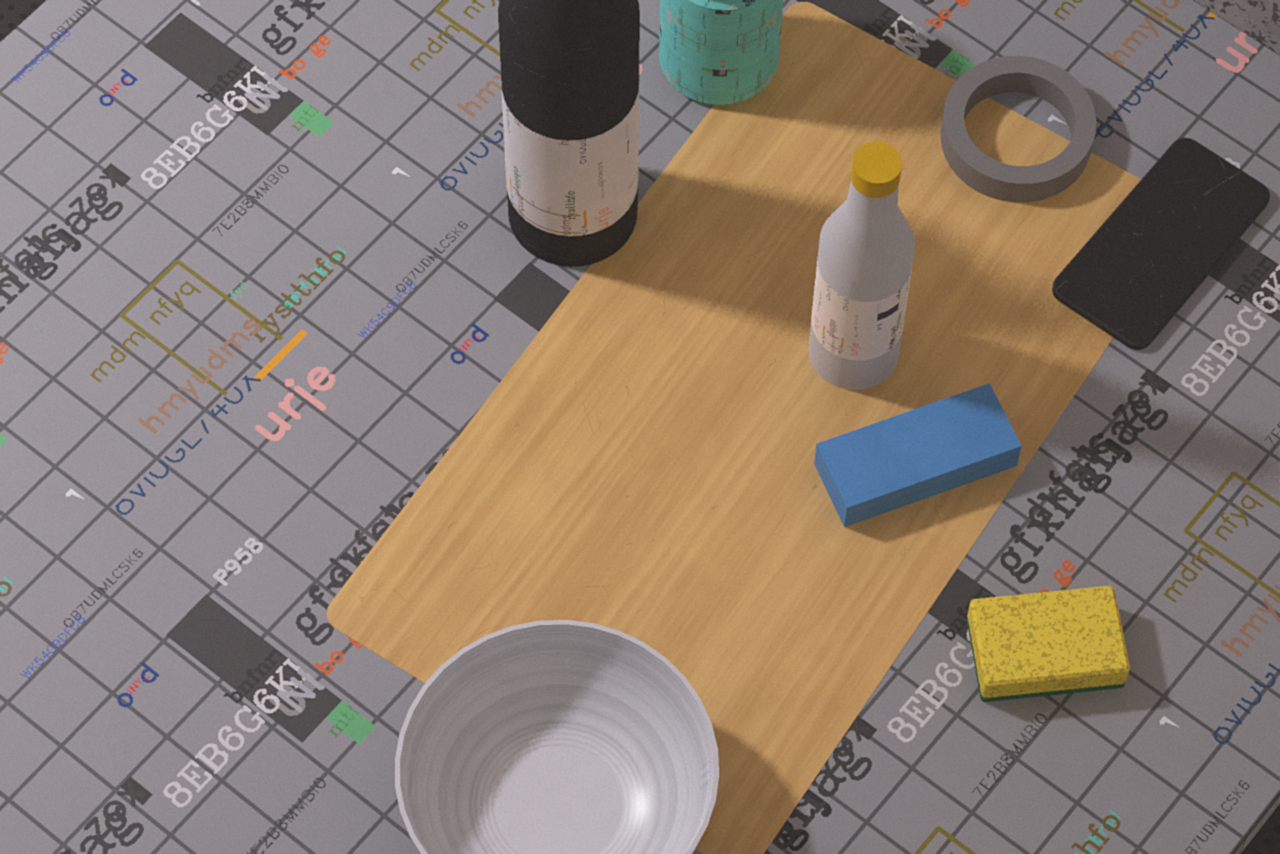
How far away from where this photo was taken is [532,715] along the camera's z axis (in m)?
2.134

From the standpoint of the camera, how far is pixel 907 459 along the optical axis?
2.201 metres

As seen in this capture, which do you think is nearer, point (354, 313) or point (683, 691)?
point (683, 691)

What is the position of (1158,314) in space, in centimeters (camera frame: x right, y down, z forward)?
(34.5, -7.5, 227.6)

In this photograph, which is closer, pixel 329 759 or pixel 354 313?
pixel 329 759

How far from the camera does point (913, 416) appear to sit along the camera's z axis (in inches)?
87.24

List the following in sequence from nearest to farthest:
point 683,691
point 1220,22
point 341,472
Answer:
point 683,691 → point 341,472 → point 1220,22

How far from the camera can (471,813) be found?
2.107m

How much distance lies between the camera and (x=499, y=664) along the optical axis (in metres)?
2.119

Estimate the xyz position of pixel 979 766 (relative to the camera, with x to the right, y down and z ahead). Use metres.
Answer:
(0.211, 0.211, 2.131)

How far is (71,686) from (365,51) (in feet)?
1.673

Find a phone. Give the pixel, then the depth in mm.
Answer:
[1160,243], 2302 mm

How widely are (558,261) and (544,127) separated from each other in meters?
0.161

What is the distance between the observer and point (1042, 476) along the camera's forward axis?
2.228m

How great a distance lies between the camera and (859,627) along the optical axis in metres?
2.175

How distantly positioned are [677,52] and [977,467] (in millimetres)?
358

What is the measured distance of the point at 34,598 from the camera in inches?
85.89

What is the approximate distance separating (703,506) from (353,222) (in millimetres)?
318

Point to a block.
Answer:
(917,454)
